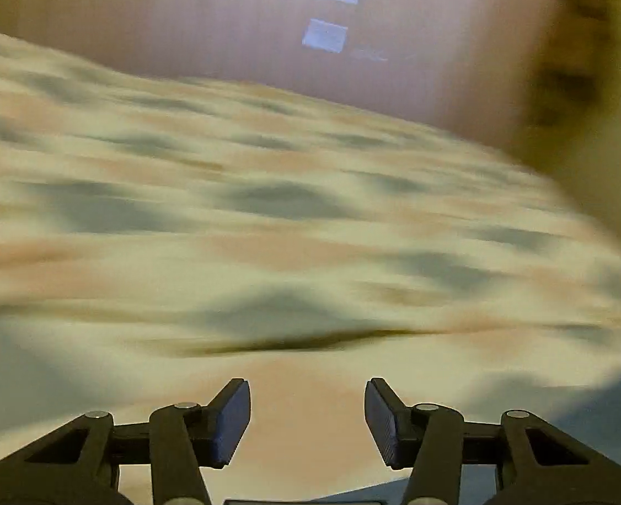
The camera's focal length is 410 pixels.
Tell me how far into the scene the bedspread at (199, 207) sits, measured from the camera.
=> 50.1 centimetres
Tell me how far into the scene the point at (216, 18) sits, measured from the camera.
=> 151.9 centimetres
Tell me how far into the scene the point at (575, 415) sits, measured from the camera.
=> 31.1 centimetres
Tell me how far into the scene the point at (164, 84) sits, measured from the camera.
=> 99.3 centimetres
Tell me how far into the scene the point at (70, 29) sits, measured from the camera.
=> 137.1 centimetres
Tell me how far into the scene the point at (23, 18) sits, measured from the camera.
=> 126.0 centimetres
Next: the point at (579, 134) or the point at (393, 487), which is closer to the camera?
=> the point at (393, 487)
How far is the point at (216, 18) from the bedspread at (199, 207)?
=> 141.4 centimetres
